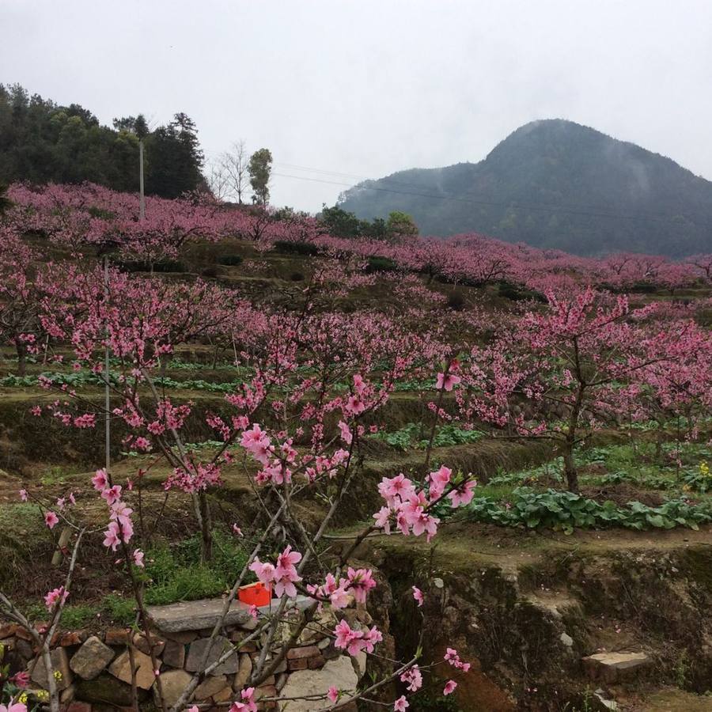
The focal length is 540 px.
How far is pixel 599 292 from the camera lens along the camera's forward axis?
121ft

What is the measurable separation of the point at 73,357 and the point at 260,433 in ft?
45.4

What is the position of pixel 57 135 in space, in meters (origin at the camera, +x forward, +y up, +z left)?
(43.22, 17.74, 24.05)

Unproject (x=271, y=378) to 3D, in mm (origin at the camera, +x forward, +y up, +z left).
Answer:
(5637, -237, 885)

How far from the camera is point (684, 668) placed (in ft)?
15.4

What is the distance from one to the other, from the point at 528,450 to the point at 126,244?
21.7m

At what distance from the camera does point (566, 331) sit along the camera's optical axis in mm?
7973

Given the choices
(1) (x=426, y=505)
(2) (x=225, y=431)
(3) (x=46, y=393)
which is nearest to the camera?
(1) (x=426, y=505)

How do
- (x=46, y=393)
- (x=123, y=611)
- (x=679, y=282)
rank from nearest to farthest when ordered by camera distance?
(x=123, y=611) < (x=46, y=393) < (x=679, y=282)

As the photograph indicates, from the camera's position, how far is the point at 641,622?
509 centimetres

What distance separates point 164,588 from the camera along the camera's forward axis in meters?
4.74

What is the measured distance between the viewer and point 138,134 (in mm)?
47969

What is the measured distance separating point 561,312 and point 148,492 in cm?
629

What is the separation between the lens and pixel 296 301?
22422mm

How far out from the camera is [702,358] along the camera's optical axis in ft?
41.7

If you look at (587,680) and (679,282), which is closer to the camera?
(587,680)

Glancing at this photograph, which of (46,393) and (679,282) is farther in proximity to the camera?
(679,282)

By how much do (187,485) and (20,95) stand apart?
58.0m

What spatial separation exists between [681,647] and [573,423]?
7.94ft

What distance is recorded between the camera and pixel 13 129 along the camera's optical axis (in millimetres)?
41281

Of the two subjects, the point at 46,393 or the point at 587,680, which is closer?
the point at 587,680

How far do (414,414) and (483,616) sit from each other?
8887 millimetres

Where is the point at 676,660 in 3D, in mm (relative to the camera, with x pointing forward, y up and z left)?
(4742, -2695, -2827)
